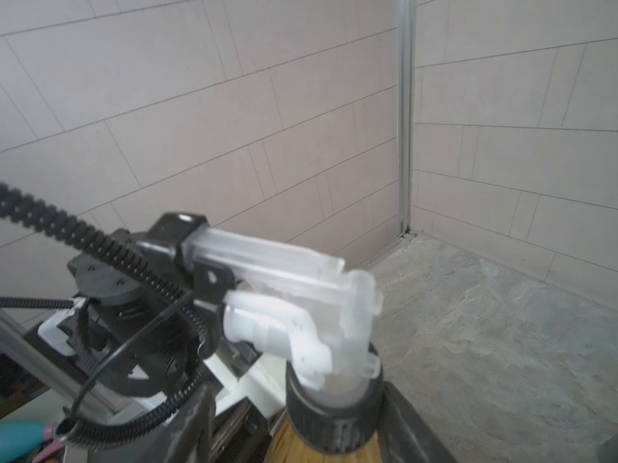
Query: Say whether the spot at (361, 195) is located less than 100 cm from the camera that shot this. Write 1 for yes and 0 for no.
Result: 1
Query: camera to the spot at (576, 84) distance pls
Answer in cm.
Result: Roughly 49.1 cm from the viewpoint.
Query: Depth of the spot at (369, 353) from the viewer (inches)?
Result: Roughly 3.1 in from the viewpoint.
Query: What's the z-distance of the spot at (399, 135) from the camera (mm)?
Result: Approximately 796 mm.
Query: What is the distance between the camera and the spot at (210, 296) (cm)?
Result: 7.8 cm, roughly.
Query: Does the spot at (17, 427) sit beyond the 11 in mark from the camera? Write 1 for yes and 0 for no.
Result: 1
